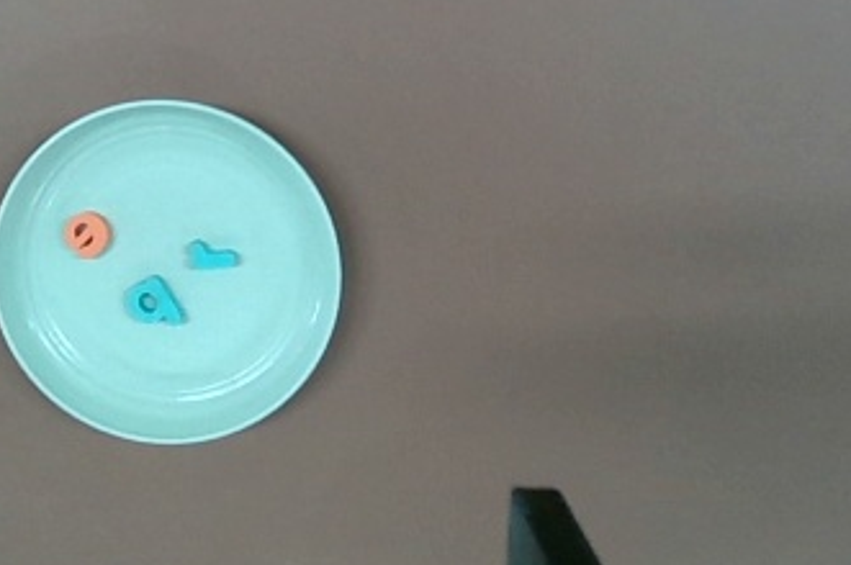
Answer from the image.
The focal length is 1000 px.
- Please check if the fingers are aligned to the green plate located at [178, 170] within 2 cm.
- No
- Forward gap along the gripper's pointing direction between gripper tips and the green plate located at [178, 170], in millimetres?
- 409 mm
